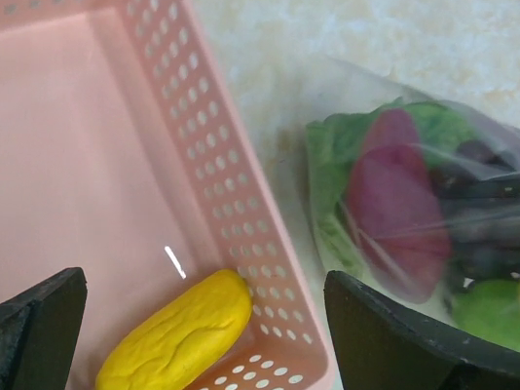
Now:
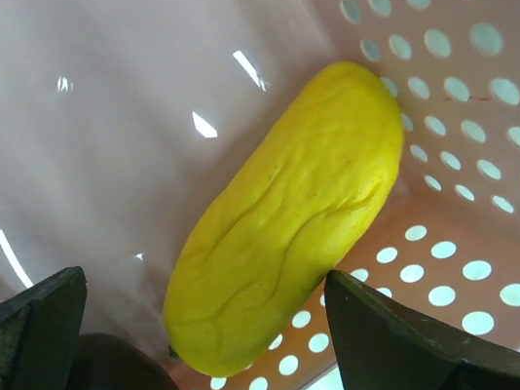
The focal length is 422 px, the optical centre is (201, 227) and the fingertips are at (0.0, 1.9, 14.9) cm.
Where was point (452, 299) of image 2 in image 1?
[266, 384]
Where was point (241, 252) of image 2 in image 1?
[158, 341]
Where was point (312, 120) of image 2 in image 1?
[206, 286]
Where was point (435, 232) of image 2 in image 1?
[264, 357]
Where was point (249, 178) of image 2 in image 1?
[169, 309]
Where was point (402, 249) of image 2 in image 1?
[246, 366]
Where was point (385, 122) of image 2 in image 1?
[240, 292]
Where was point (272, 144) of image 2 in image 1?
[183, 296]
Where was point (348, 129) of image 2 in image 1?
[222, 293]
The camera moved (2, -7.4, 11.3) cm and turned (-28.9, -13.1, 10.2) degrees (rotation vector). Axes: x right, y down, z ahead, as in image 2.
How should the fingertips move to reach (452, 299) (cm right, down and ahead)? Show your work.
Same point in image 1: (266, 384)
Lens distortion: small
Without the rotation = (266, 384) rotated by (28.9, 13.1, -10.2) degrees = (375, 144)
Parallax in y = 144 - 299 = -155 px
Pixels from centre = 144 - 227 = -83 px
Depth = (focal length * move down - pixels from centre * move ahead) / parallax = (422 * (-7.4) - (-83) * 11.3) / (-155) = (-3122.8 - (-937.9)) / (-155) = -2184.9 / (-155) = 14.1 cm
Right of the camera = (x - centre x) * depth / focal length = (452 - 201) * 14.1 / 422 = 8.4 cm
Down from the camera = (y - centre y) * depth / focal length = (299 - 227) * 14.1 / 422 = 2.4 cm
From the fingertips = (right, down, depth) - fingertips = (8.4, 2.4, 14.1) - (0.0, 1.9, 14.9) = (8.4, 0.5, -0.8) cm
Between the fingers? no
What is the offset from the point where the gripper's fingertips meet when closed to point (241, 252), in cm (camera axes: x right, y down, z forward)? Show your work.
Same point in image 1: (158, 341)
Lens distortion: small
Without the rotation = (158, 341) rotated by (28.9, 13.1, -10.2) degrees = (258, 121)
Parallax in y = 121 - 252 = -131 px
Pixels from centre = 121 - 227 = -106 px
Depth = (focal length * move down - pixels from centre * move ahead) / parallax = (422 * (-7.4) - (-106) * 11.3) / (-131) = (-3122.8 - (-1197.8)) / (-131) = -1925 / (-131) = 14.7 cm
Right of the camera = (x - centre x) * depth / focal length = (241 - 201) * 14.7 / 422 = 1.4 cm
Down from the camera = (y - centre y) * depth / focal length = (252 - 227) * 14.7 / 422 = 0.9 cm
From the fingertips = (right, down, depth) - fingertips = (1.4, 0.9, 14.7) - (0.0, 1.9, 14.9) = (1.4, -1.0, -0.2) cm
Between the fingers? maybe
